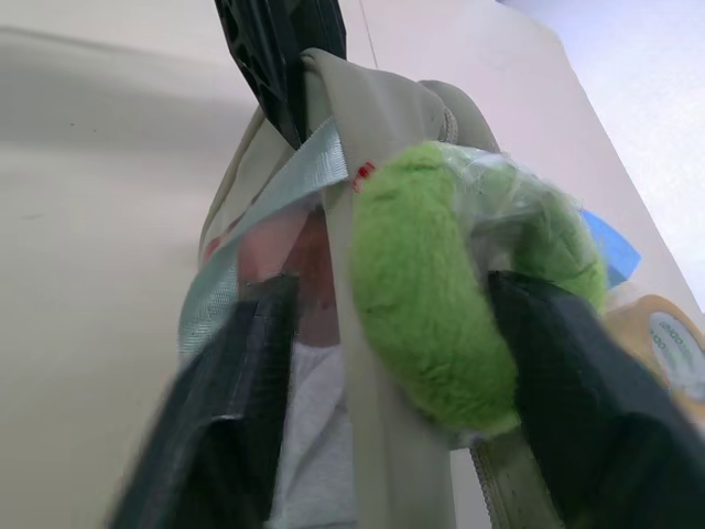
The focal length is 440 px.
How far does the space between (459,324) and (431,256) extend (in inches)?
0.51

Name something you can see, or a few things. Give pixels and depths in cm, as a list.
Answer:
- green plush keychain (436, 320): 7.6 cm

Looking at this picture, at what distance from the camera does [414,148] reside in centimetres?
8.8

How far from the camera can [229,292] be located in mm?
138

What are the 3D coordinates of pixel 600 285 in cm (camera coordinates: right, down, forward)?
(5.8, 0.5, 9.9)

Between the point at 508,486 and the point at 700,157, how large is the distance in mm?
705

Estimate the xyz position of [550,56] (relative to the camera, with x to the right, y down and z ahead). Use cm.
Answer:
(32.8, -33.3, 69.3)

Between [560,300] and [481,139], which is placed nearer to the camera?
[560,300]

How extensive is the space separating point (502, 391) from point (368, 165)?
0.187ft

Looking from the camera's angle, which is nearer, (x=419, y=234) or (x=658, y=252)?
(x=419, y=234)

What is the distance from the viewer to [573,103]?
64.0 cm

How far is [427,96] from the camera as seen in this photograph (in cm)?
13.7

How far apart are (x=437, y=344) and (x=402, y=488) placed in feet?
0.088

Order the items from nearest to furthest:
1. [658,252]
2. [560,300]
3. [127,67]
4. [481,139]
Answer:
[560,300]
[481,139]
[127,67]
[658,252]

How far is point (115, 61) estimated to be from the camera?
0.303 m

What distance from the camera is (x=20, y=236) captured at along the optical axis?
22.3 centimetres

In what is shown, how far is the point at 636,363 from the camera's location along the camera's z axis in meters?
0.066

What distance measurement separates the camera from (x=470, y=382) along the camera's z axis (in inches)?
3.05
